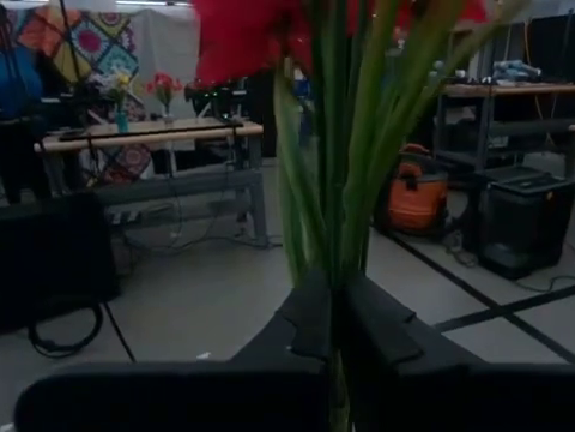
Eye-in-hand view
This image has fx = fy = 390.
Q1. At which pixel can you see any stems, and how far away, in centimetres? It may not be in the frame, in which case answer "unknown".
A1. <331, 180>, 10 cm

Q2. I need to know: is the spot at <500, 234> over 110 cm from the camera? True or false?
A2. True

